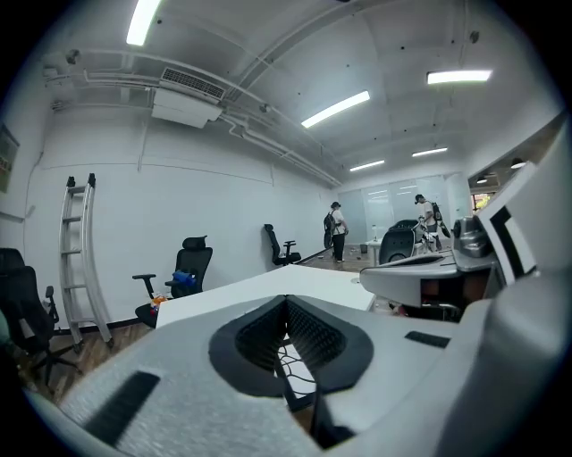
Estimate, in the real 3D scene, the distance from pixel (309, 178) to pixel (211, 214). Roughly is fine.
Answer:
359 cm
Does pixel (211, 214) appear deeper in the image than pixel (312, 247)?
Answer:
No
Compare pixel (352, 276) with pixel (251, 141): which one is closer to the camera?
Answer:
Pixel (352, 276)
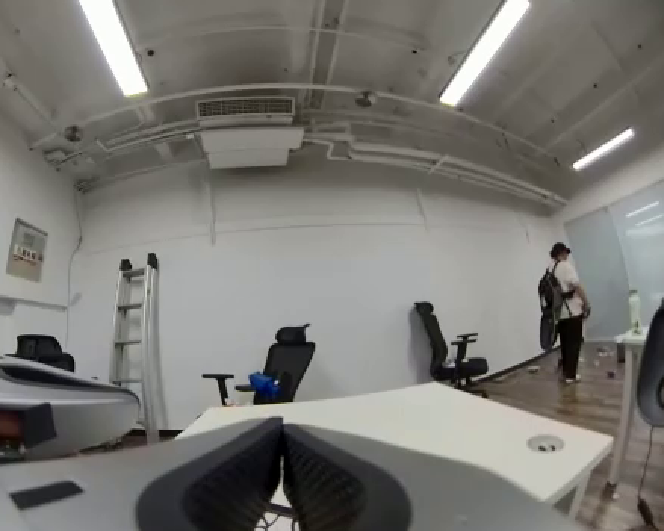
Estimate, in the real 3D scene, the distance from pixel (460, 212) to pixel (103, 344). Roughly is fine.
Answer:
492 cm
Compare pixel (460, 212) with pixel (416, 335): which one is closer to the camera?
Answer:
Pixel (416, 335)
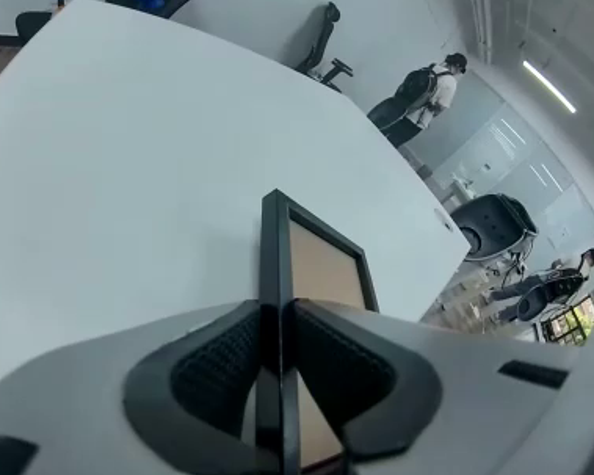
Estimate, in the real 3D scene, the distance from pixel (257, 228) to pixel (68, 177). Roughly is fine.
Answer:
14 cm
Compare pixel (140, 293) with pixel (257, 228): which one is closer to the camera?
Answer:
Pixel (140, 293)
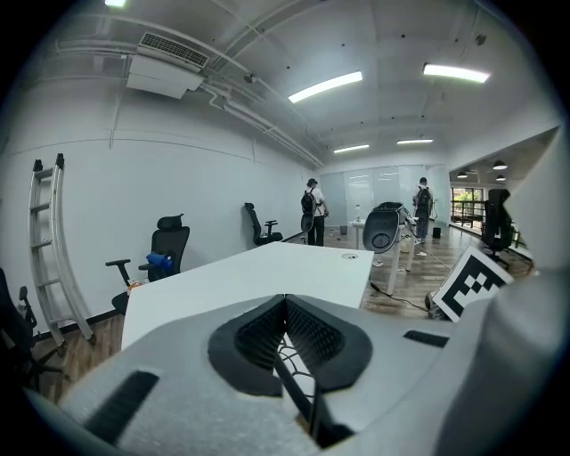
Estimate, in the real 3D scene, the distance from pixel (372, 168) to pixel (288, 179). Roughly is fine.
Answer:
349 cm
Compare pixel (399, 263) with pixel (307, 119): which one is closer to the camera?
Answer:
Pixel (399, 263)
